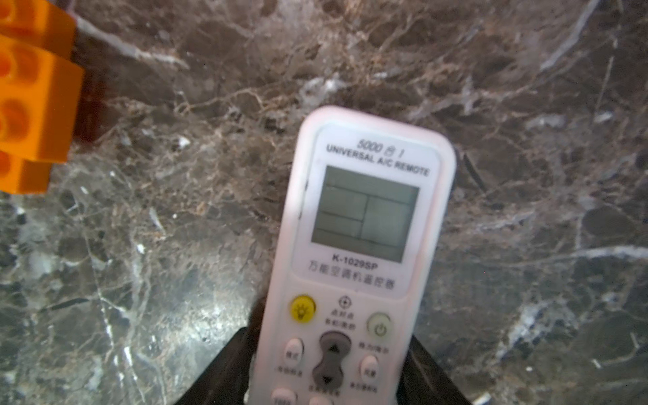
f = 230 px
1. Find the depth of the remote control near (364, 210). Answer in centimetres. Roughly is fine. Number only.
7
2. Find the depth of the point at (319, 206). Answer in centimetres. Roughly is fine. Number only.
7
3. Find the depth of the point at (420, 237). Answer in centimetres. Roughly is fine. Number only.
7
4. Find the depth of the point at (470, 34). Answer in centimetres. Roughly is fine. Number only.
9
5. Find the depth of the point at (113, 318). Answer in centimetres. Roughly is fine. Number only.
10
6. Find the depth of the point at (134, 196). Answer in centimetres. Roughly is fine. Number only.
9
